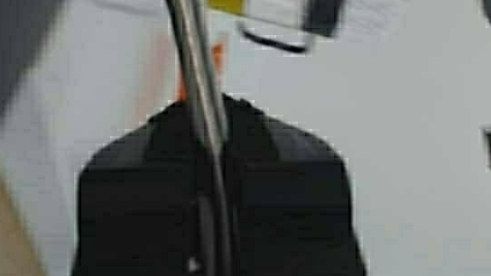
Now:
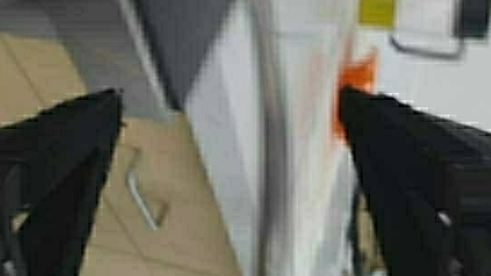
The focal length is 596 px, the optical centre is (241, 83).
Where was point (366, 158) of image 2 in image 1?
on the gripper
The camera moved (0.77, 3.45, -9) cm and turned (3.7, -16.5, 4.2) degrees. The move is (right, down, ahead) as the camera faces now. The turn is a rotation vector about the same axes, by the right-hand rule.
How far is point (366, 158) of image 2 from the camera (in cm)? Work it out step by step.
Same point in image 1: it moves with the camera, so can't triangulate
Depth by eye ~ 11.4 cm
